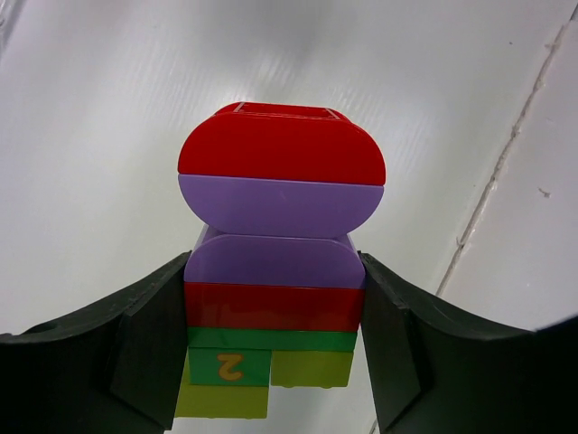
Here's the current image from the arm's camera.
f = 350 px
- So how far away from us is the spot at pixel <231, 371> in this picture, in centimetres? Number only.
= 13.5
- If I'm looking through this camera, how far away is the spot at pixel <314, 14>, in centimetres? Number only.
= 24.7
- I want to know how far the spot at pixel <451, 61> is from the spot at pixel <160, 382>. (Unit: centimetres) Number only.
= 27.3
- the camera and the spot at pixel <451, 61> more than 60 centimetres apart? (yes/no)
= no
